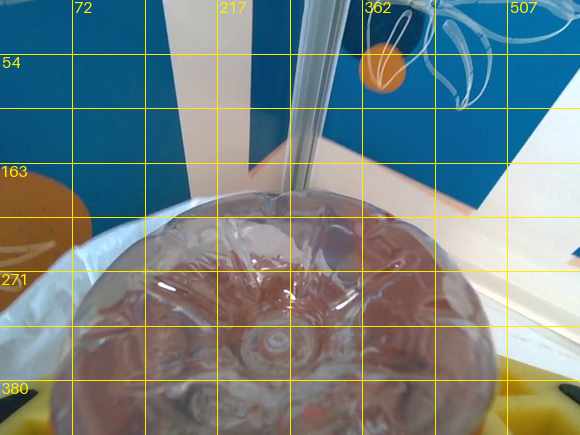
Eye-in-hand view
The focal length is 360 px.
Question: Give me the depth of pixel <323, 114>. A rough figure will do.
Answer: About 0.53 metres.

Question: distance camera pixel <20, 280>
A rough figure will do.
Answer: About 0.25 metres.

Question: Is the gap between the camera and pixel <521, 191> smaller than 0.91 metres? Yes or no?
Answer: Yes.

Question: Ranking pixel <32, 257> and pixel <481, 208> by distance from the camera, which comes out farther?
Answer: Pixel <481, 208>.

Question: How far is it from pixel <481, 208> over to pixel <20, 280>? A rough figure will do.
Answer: About 0.51 metres.

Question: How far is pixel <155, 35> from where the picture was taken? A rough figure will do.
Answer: About 0.25 metres.

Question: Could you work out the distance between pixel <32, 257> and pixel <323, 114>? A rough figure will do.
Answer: About 0.41 metres.

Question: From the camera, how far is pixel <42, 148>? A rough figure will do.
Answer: About 0.22 metres.

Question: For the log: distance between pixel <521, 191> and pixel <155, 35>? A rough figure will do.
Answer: About 0.44 metres.

